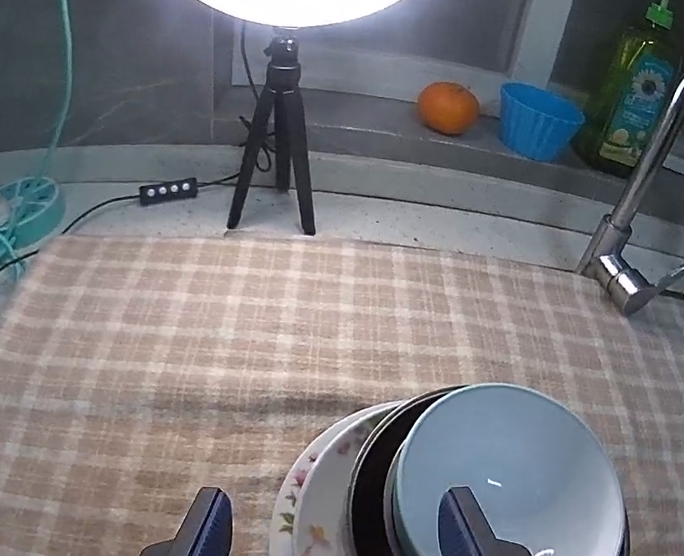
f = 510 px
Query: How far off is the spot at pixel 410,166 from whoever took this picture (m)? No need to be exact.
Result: 0.60 m
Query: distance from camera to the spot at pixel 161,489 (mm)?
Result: 287 mm
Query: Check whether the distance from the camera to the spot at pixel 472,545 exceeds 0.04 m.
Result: yep
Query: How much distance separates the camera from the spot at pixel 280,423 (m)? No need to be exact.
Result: 0.34 m
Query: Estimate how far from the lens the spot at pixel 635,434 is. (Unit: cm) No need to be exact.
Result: 36 cm
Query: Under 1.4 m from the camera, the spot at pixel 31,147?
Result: yep
